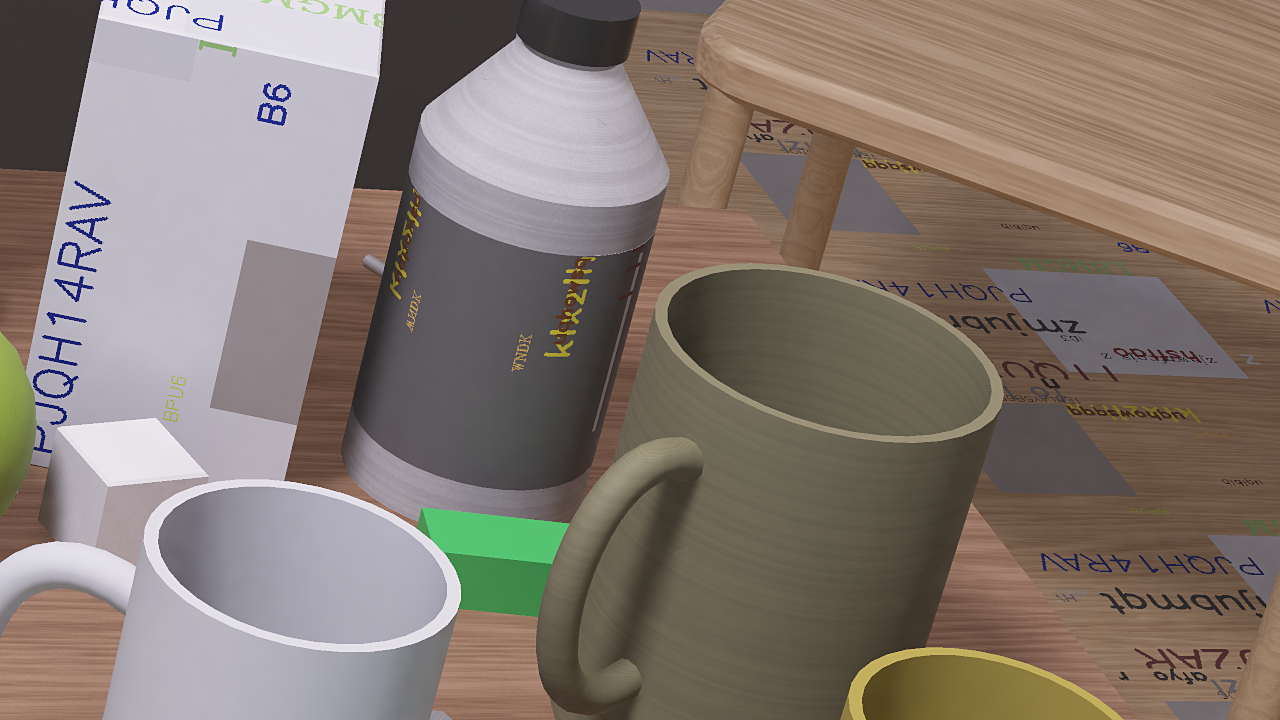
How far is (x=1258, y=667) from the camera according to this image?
8.092 ft

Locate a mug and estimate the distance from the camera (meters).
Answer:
[767,503], 1.041 meters

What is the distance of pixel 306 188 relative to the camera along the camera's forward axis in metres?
1.12

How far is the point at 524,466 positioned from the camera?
1167mm

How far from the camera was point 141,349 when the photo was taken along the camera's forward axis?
113.6 cm

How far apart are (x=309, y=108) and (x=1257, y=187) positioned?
4.548 feet

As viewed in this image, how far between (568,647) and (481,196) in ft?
0.47

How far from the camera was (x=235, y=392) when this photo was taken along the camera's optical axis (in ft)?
3.75

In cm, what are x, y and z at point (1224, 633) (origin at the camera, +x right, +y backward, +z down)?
(38.8, -295.8, 18.1)

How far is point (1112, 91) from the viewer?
250.0 cm

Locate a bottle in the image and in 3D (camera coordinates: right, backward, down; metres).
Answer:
(511, 276), at (-0.033, -1.140, -0.021)

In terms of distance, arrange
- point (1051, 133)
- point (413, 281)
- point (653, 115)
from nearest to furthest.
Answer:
point (413, 281) → point (1051, 133) → point (653, 115)

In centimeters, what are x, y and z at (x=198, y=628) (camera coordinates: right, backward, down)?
(-9.0, -90.9, 5.5)

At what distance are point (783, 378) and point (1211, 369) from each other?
2.24 metres

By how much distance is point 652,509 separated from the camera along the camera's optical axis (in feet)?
3.48

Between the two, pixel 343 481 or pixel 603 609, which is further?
pixel 343 481

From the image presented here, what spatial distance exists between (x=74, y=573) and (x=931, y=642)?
1.028ft

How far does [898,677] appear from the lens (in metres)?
0.99

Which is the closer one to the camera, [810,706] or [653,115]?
[810,706]
